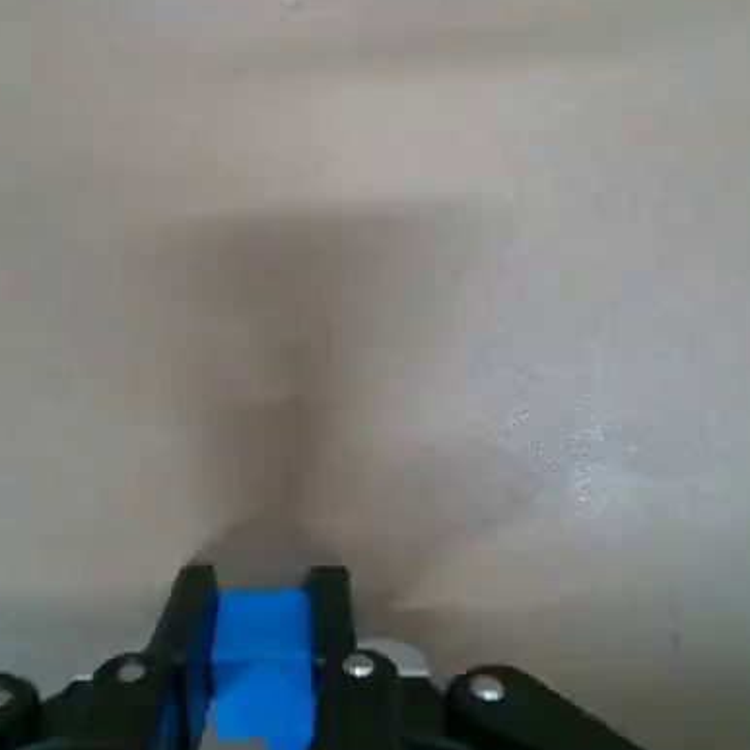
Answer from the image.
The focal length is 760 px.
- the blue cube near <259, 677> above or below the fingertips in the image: below
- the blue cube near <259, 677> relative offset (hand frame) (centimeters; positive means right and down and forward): (-0.1, +0.2, -2.5)
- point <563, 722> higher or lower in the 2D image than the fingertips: lower
